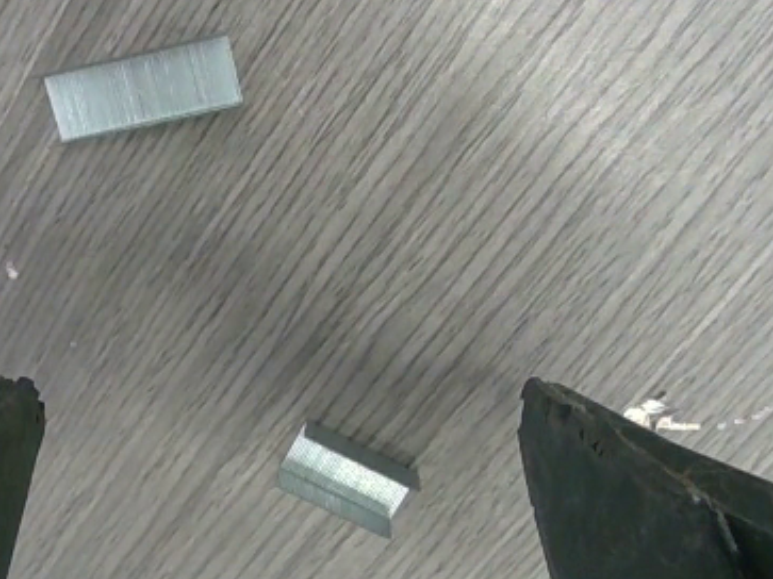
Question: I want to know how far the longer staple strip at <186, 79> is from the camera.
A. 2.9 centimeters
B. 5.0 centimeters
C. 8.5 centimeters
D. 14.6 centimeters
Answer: D

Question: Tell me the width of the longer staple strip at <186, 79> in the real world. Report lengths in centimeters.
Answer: 1.2 centimeters.

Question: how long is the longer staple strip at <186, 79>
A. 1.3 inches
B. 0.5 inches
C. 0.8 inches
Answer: A

